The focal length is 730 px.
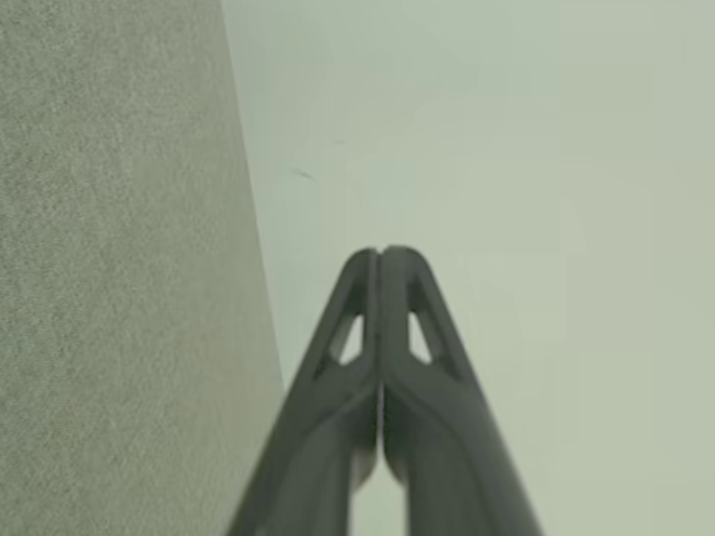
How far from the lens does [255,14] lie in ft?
1.840

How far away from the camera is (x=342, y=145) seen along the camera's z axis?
57.5 cm

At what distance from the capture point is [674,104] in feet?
1.696

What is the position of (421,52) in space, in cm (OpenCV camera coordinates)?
(4.9, -16.2, 53.6)

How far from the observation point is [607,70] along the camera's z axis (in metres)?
0.515

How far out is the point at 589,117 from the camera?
53.1 cm

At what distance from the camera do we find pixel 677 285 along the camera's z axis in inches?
22.79

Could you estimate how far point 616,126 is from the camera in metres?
0.531

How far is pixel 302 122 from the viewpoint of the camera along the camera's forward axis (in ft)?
1.916

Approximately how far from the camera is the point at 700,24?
19.35 inches

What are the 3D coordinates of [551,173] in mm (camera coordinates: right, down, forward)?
(151, -73, 553)
